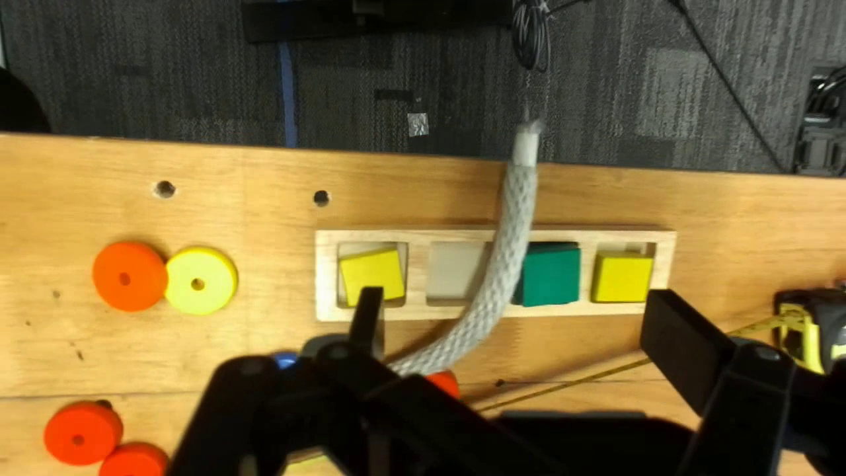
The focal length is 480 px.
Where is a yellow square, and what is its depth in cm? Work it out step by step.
Location: (371, 268)
Opposite edges: (343, 282), (401, 271)
Span in pixels = √((401 − 343)² + (282 − 271)²) = 59 px
Physical span ≈ 3.2 cm
Depth = focal length × physical span / span in pixels = 480 × 3.2 / 59 = 26.0 cm
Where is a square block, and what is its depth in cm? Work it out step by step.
Location: (547, 286)
Opposite edges: (546, 242), (546, 305)
Span in pixels = 305 − 242 = 63 px
Physical span ≈ 3.6 cm
Depth = focal length × physical span / span in pixels = 480 × 3.6 / 63 = 27.4 cm
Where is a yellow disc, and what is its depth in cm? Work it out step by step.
Location: (201, 270)
Opposite edges: (199, 315), (203, 247)
Span in pixels = √((203 − 199)² + (315 − 247)²) = 68 px
Physical span ≈ 3.7 cm
Depth = focal length × physical span / span in pixels = 480 × 3.7 / 68 = 26.1 cm
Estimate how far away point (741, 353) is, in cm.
11.5
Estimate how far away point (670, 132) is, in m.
1.238
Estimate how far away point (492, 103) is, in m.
1.144
